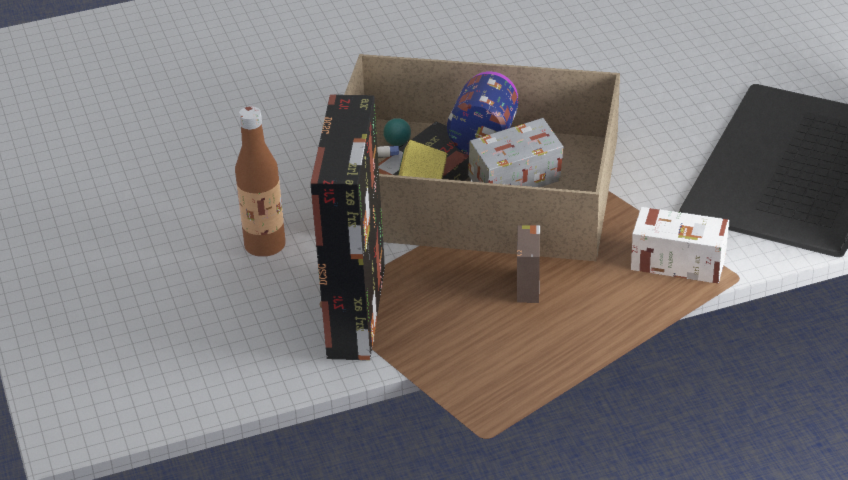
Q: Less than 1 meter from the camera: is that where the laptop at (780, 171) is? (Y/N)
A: N
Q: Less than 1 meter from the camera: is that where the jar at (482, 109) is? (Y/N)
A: N
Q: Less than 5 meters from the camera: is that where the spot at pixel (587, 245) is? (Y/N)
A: Y
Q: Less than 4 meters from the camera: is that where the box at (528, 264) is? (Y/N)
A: Y
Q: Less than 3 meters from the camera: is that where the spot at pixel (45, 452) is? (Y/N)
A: Y
